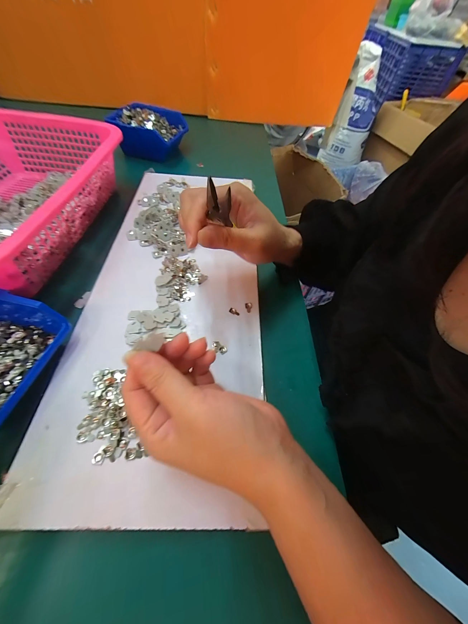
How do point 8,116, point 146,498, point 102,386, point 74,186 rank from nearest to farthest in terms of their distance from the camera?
point 146,498 → point 102,386 → point 74,186 → point 8,116

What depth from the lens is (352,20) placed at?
0.51m

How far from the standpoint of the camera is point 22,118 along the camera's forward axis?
1.192ft

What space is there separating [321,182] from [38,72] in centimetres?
103.0

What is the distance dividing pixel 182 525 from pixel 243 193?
27.2 centimetres

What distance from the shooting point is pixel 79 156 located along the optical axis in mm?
398

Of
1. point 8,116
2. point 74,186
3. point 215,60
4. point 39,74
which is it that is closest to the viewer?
point 74,186

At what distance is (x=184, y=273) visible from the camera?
0.30 m

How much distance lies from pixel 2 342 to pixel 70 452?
14.1 centimetres

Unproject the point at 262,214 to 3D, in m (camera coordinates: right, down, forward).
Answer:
(0.028, -0.093, 0.212)

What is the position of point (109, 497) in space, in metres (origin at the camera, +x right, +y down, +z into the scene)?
(-0.095, 0.142, 0.170)

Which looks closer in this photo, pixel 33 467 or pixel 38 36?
pixel 33 467

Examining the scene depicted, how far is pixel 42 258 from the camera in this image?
0.891 feet

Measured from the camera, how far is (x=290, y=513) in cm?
12.4

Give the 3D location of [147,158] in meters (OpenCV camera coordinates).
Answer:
(-0.187, -0.333, 0.480)

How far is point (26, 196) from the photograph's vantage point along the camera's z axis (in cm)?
35.6

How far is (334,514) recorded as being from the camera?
13.1 centimetres

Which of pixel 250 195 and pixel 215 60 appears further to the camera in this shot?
pixel 215 60

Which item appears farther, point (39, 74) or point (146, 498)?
point (39, 74)

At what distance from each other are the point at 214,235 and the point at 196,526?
22.5 centimetres

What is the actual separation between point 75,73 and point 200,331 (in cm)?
105.0

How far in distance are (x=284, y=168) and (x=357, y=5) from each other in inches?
20.94

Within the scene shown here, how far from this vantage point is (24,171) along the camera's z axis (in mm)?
415
